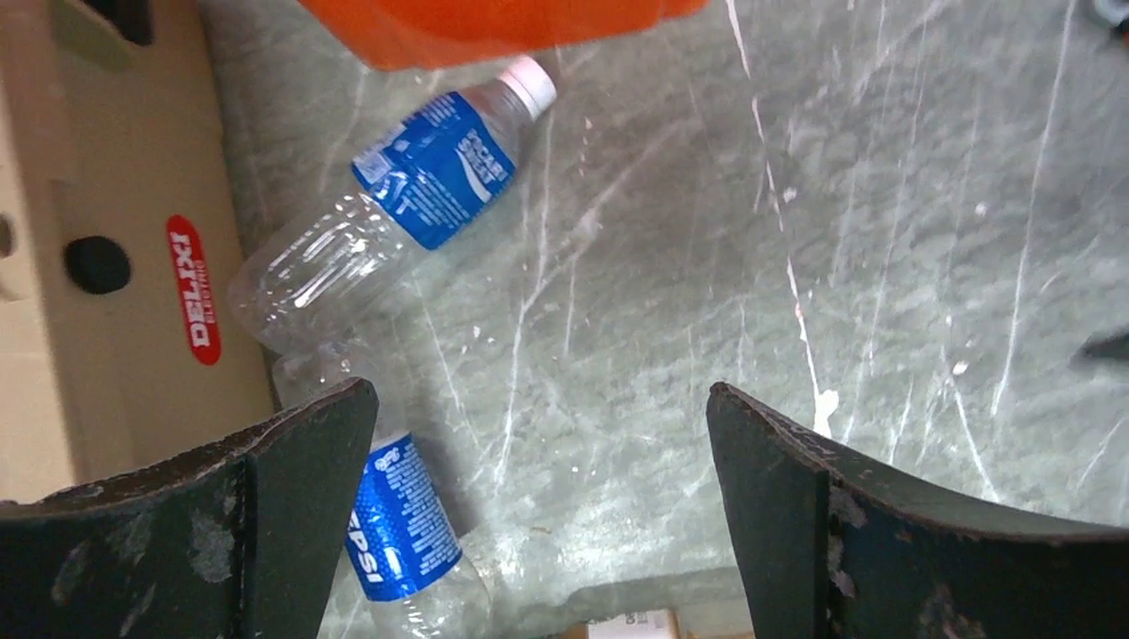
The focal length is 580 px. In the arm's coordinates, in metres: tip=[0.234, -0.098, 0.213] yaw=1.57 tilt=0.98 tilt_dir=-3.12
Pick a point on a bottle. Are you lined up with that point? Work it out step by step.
Bottle: pixel (312, 282)
Spot straight below the gripper: (561, 381)
Error right in the image ≈ -0.132 m
Error up in the image ≈ 0.051 m
Image right, in the arm's axes = (cos(yaw), sin(yaw)) = (cos(1.57), sin(1.57)) = (0.001, 1.000)
Image up, in the arm's axes = (-sin(yaw), cos(yaw)) = (-1.000, 0.001)
Move = error right × image right + error up × image up = -0.132 × (0.001, 1.000) + 0.051 × (-1.000, 0.001) = (-0.051, -0.132) m
Target = tip + move = (0.234, -0.098) + (-0.051, -0.132) = (0.183, -0.230) m
Distance to move = √((-0.051)² + (-0.132)²) = 0.142 m
Lined up (within 0.02 m)? 0.142 ≥ 0.02, so no
